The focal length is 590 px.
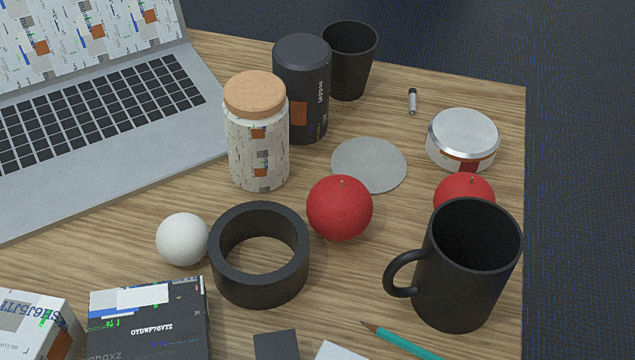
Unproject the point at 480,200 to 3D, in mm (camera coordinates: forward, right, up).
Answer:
(534, 147, -19)

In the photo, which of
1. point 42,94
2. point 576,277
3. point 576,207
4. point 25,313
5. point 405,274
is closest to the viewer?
point 25,313

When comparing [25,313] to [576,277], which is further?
[576,277]

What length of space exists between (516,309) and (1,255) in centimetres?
52.4

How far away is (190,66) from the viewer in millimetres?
794

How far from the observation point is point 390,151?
714 mm

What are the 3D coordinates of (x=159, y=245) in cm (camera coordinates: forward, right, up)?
(57.6, -15.3, -6.4)

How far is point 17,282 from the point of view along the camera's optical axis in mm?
588

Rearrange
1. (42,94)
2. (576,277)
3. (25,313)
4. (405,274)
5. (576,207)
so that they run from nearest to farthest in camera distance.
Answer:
(25,313)
(405,274)
(42,94)
(576,277)
(576,207)

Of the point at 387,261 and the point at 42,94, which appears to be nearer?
the point at 387,261

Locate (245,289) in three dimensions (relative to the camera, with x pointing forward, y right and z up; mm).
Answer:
(548, -67, -101)

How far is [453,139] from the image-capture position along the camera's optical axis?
0.687 m

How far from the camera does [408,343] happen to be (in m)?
0.549

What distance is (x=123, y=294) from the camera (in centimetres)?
53.6

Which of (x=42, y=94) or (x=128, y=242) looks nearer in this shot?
(x=128, y=242)

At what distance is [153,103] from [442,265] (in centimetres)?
43.0

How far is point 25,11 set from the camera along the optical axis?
712 millimetres

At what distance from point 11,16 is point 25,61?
2.18 inches

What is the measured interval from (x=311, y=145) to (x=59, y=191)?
0.290 metres

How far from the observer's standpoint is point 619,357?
137.3cm

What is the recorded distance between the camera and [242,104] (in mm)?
578

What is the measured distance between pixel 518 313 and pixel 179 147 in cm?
41.4

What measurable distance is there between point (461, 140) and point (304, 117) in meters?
0.184
